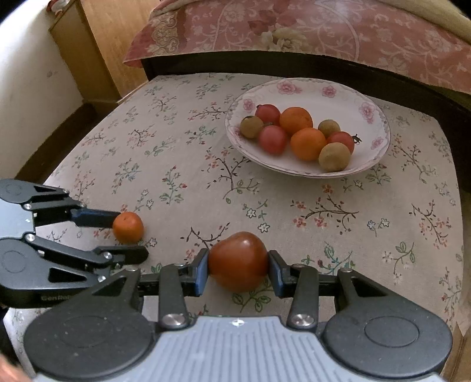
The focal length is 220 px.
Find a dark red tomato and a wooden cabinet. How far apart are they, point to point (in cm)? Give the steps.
Dark red tomato: pixel (238, 260), depth ≈ 12.7 cm
Wooden cabinet: pixel (97, 44), depth ≈ 51.2 cm
Offset across the image ≈ 80.2 cm
Depth offset = 51.2 − 12.7 = 38.5 cm
Total distance = √(offset across the image² + depth offset²) = √(80.2² + 38.5²) = 89.0 cm
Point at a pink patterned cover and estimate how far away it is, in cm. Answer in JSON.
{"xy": [324, 32], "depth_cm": 23.0}
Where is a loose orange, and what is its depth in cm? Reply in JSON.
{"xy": [128, 227], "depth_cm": 18.3}
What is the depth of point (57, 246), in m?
0.112
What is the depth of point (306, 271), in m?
0.095
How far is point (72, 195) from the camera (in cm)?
25.7
